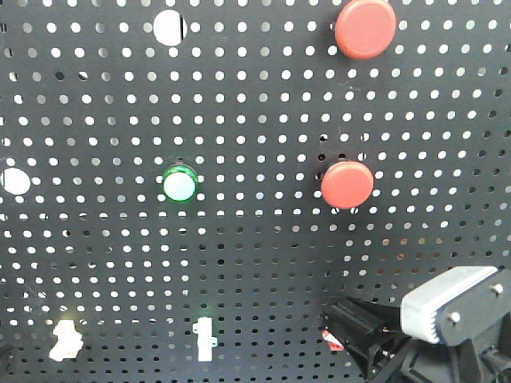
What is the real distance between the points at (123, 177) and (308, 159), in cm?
14.5
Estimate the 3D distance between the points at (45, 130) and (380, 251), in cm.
29.2
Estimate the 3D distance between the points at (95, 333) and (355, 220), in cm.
25.9
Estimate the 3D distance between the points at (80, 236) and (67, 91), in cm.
11.9
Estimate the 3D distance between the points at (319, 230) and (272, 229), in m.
0.04
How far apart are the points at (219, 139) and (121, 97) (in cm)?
7.7
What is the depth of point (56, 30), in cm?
29.4
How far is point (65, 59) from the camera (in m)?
0.30
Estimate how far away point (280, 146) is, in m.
0.33
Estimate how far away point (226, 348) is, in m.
0.43
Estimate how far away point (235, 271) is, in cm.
38.3
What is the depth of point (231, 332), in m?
0.41
